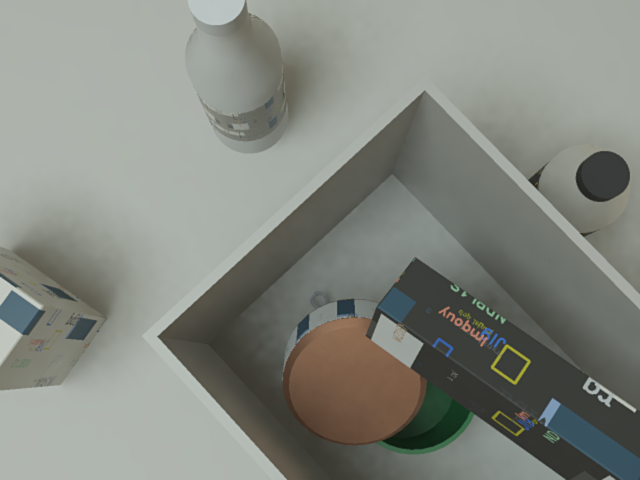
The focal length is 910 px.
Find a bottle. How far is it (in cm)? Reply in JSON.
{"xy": [237, 74], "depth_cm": 54.0}
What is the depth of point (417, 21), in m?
0.716
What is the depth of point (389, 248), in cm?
68.9
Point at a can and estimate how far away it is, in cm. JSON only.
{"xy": [347, 377], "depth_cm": 53.3}
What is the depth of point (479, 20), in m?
0.716
